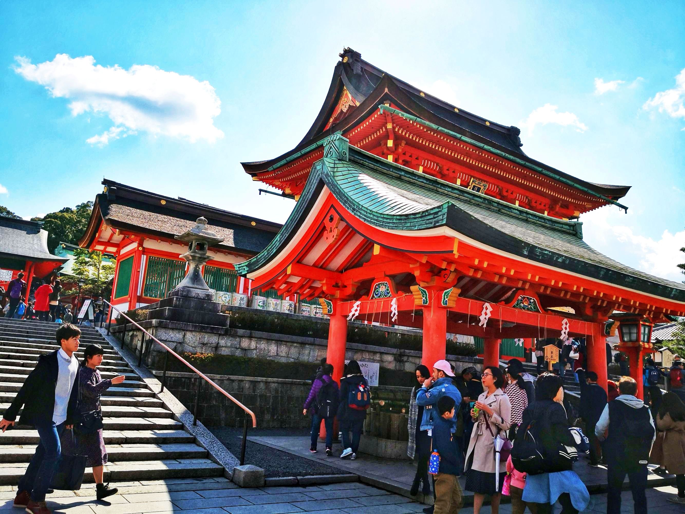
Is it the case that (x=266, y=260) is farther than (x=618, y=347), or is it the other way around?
(x=618, y=347)

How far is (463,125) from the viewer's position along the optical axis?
21.4 metres

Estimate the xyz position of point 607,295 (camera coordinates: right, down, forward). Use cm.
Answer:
(449, 66, 812)

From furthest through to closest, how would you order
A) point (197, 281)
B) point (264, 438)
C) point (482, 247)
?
point (197, 281), point (264, 438), point (482, 247)

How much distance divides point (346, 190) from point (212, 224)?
1352 cm

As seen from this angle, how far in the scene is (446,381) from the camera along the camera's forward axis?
5480 mm

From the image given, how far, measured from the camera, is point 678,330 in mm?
20938

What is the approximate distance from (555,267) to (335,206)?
3.53 m

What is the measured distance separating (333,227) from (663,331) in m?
38.9

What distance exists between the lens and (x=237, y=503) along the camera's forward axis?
18.0 feet

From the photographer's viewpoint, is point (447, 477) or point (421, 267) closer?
point (447, 477)

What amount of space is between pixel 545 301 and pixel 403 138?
6934 millimetres

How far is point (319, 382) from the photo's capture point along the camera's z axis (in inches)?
334

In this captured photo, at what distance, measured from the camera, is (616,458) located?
17.4 ft

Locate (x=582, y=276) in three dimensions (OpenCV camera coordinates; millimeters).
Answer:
(3761, 312, 7520)

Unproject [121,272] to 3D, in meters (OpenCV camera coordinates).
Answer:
(-8.65, 0.61, 18.78)

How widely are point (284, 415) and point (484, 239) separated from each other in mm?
7402

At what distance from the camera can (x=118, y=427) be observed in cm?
758

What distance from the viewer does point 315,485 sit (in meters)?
6.63

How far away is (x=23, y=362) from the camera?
947 cm

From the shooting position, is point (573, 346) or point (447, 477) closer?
point (447, 477)

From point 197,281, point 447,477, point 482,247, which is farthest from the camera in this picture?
point 197,281

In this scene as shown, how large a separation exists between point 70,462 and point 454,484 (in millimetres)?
3944
